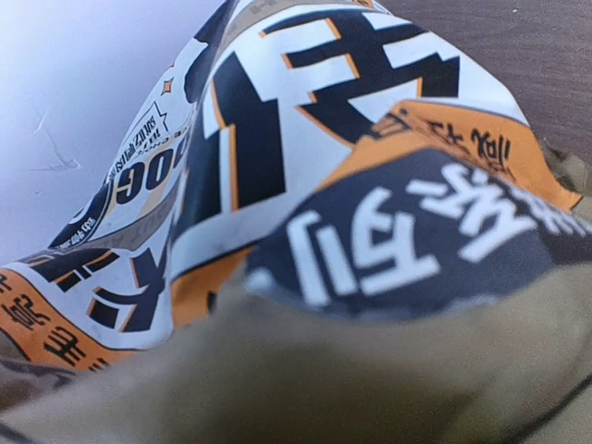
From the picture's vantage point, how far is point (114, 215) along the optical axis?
0.435 ft

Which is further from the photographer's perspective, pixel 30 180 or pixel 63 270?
pixel 30 180

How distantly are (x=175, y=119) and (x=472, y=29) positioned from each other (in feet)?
0.774

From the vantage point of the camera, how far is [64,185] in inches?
14.64

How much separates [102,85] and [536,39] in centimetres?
51.6

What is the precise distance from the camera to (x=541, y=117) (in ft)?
0.481

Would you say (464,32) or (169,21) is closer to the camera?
(464,32)

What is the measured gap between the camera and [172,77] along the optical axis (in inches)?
7.57

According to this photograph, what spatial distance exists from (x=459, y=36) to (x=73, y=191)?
51.3 cm

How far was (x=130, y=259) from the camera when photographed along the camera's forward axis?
0.334ft

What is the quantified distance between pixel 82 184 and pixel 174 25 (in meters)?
0.290

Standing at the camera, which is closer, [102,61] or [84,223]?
[84,223]

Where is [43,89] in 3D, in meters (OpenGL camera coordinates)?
(-0.362, 0.183, -0.309)

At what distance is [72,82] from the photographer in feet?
1.109

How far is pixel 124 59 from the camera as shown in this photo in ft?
1.246

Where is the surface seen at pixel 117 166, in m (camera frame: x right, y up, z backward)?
(-0.140, 0.040, -0.210)

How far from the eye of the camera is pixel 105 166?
0.411 metres
